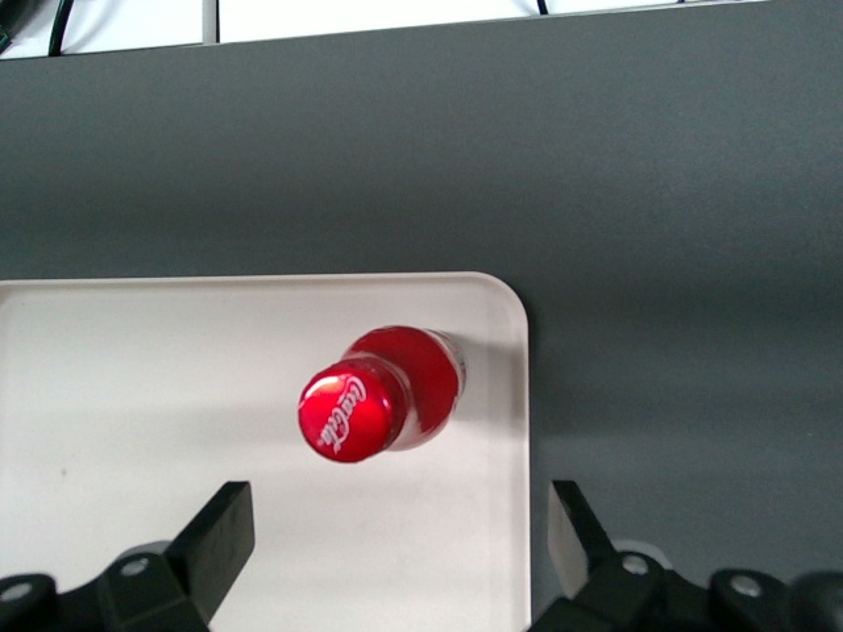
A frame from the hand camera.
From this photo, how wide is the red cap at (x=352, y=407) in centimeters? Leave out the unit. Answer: 3.5
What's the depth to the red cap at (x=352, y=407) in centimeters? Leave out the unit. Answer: 15.9
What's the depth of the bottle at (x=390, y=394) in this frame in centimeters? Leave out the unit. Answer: 16.1
